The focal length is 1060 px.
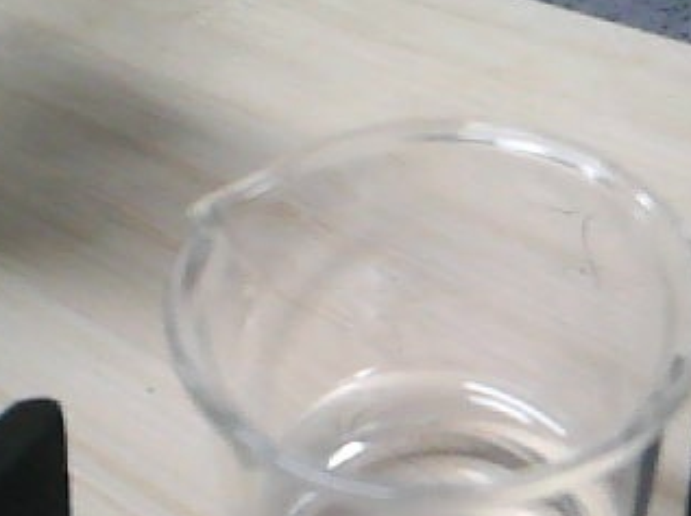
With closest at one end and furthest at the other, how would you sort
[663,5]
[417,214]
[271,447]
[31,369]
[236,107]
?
1. [271,447]
2. [31,369]
3. [417,214]
4. [236,107]
5. [663,5]

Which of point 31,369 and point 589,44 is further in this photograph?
point 589,44

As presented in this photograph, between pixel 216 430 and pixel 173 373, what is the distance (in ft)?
0.064

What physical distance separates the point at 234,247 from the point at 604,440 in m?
0.066

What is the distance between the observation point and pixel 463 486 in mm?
140

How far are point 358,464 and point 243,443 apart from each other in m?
0.017

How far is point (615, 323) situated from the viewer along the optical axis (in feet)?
0.558

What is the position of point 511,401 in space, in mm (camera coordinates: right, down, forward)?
(24, 21, 158)

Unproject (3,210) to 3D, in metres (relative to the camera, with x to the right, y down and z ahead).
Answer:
(-0.063, -0.009, 0.201)

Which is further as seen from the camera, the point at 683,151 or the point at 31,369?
the point at 683,151

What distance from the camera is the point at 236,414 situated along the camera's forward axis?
14.9cm

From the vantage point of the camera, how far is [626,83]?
0.734ft

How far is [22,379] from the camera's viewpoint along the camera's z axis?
0.548 feet

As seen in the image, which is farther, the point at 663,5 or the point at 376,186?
the point at 663,5

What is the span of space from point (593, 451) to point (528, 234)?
0.051 metres

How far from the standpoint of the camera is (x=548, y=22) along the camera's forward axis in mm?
245

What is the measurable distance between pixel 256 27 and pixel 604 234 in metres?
0.104

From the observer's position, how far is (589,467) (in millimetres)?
142

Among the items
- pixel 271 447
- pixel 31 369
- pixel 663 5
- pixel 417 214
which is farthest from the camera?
pixel 663 5

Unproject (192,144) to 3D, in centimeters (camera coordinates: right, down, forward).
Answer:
(-3.0, -2.3, 21.4)

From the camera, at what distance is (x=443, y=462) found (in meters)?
0.151

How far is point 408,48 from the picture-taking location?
0.239 metres

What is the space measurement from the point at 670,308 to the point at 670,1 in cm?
14.4
